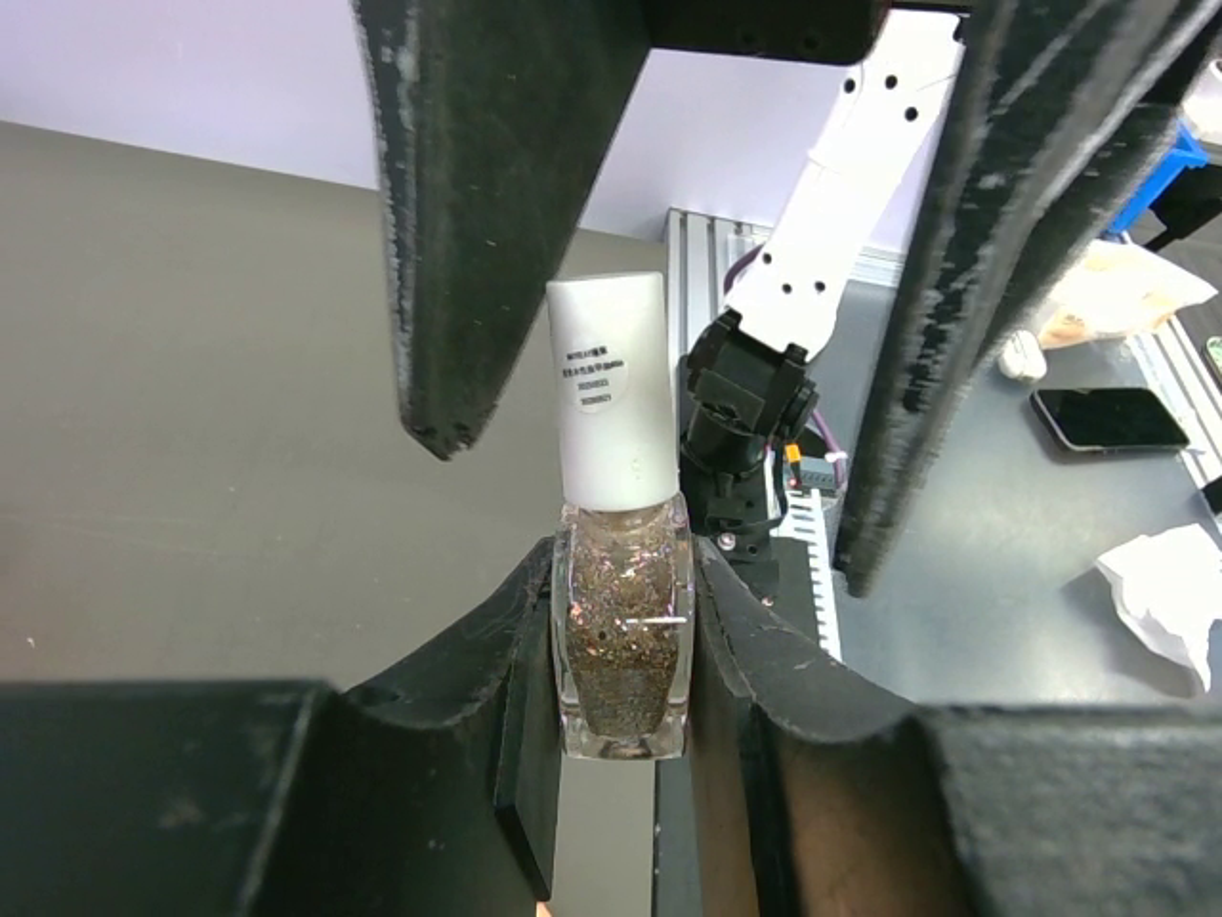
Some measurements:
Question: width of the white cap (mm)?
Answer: 15 mm

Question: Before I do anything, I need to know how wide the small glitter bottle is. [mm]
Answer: 18 mm

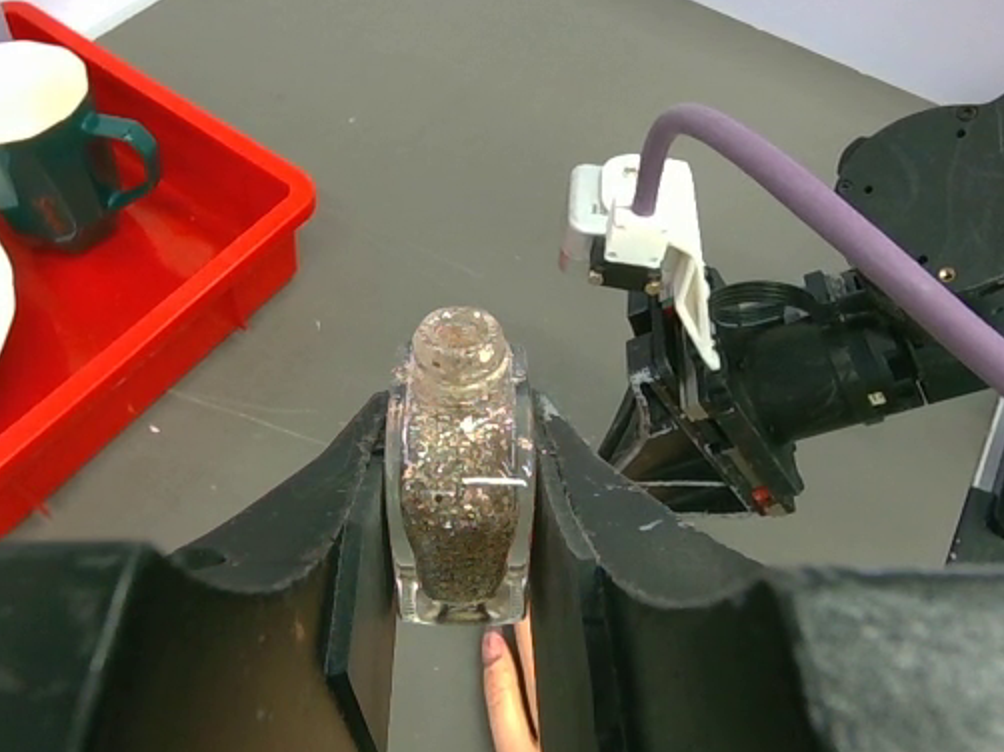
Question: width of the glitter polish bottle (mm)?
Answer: 20 mm

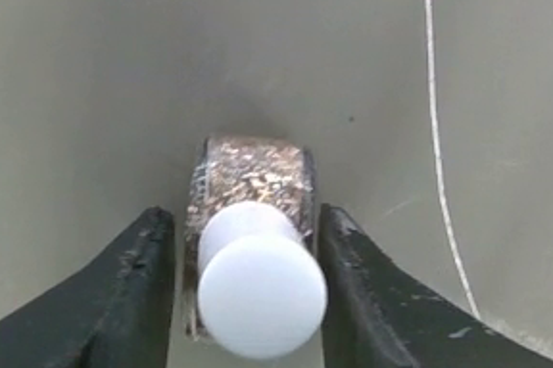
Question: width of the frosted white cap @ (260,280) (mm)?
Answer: 16 mm

